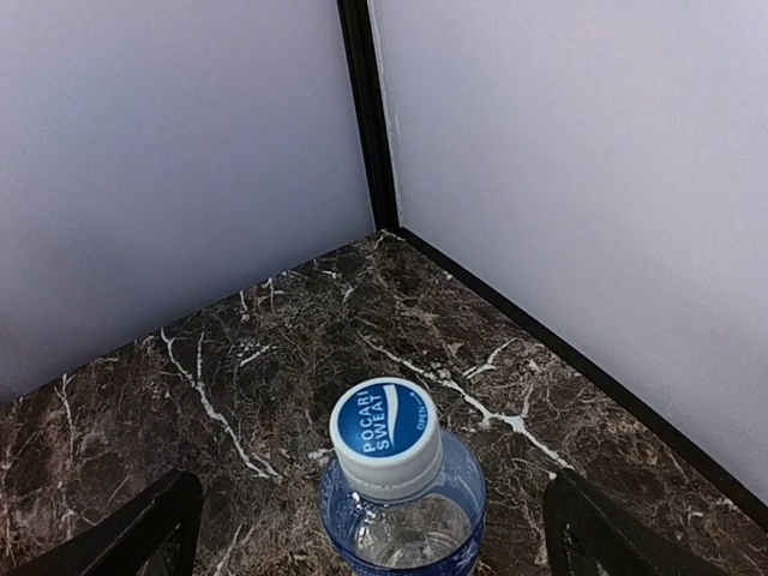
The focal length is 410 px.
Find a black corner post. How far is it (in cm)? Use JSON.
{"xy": [353, 39], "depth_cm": 47.3}
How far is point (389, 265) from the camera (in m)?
0.527
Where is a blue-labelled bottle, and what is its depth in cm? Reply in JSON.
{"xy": [403, 483], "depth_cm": 10.4}
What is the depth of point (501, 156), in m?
0.381
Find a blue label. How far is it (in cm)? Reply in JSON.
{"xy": [382, 420], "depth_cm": 10.6}
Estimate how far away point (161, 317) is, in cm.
53.6
